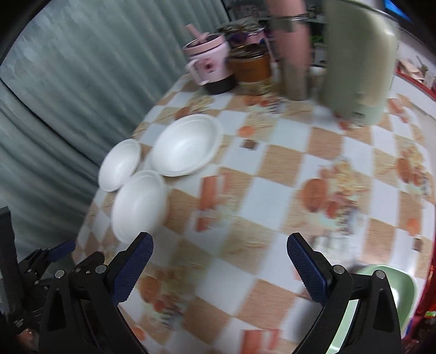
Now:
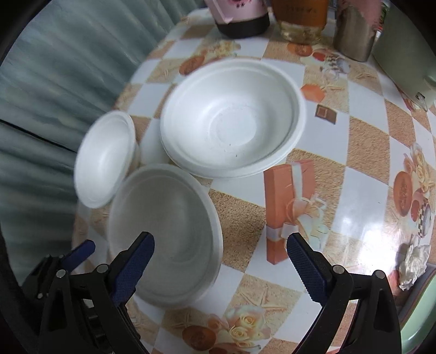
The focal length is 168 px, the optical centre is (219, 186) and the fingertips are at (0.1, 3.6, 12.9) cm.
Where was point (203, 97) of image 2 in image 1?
[178, 137]
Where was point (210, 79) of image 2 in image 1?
[181, 126]
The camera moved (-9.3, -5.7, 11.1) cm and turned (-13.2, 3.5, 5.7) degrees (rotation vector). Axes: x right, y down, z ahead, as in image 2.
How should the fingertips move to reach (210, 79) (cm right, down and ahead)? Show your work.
In image 1: (181, 126)
Lens distortion: large, but it has little effect on this depth
With the camera's turn undone = (181, 126) rotated by (13.2, -3.5, -5.7) degrees = (156, 81)
Disparity in x = 156 - 210 = -54 px
Pixels from centre = 156 - 219 = -63 px
Depth = (focal length · move right - pixels from centre · move ahead) / disparity = (168 · (-9.3) - (-63) · 11.1) / (-54) = (-1562.4 - (-699.3)) / (-54) = -863.1 / (-54) = 16.0 cm
Right of the camera ≈ -1.1 cm
Down from the camera ≈ -11.9 cm
From the fingertips = (right, down, depth) - fingertips = (-1.1, -11.9, 16.0) - (0.1, 3.6, 12.9) = (-1.2, -15.5, 3.1) cm
Between the fingers? no
